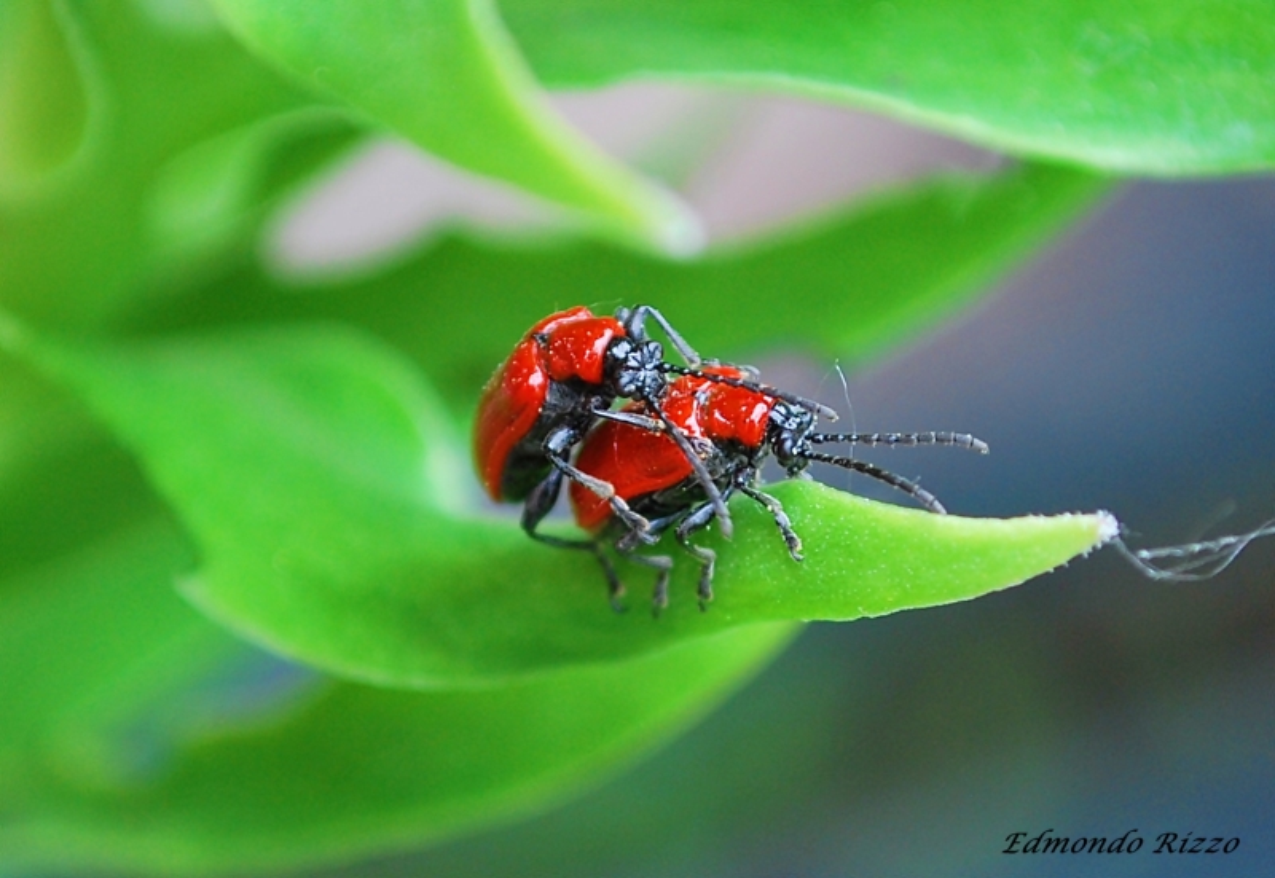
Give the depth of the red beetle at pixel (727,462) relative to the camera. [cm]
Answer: 5 centimetres
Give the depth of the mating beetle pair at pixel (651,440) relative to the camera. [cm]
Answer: 5 centimetres
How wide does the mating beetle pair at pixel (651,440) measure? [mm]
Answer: 8 millimetres
